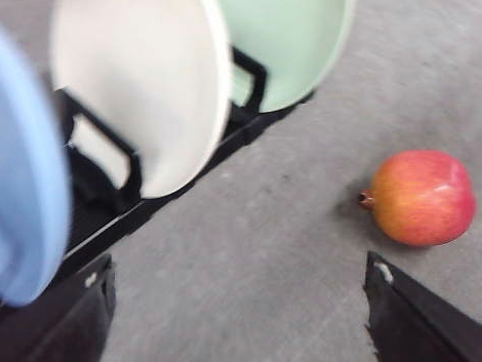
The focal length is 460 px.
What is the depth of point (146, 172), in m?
0.39
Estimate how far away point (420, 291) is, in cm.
10.4
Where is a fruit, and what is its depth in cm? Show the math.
Location: (419, 198)
Edge pixels: (387, 234), (458, 162)
Span in the image = √((458 - 387)² + (234 - 162)²) = 101 px
Actual span ≈ 8.0 cm
Distance from the camera = focal length · actual span / span in the image = 460 · 8.0 / 101 = 36.4 cm
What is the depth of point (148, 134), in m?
0.40
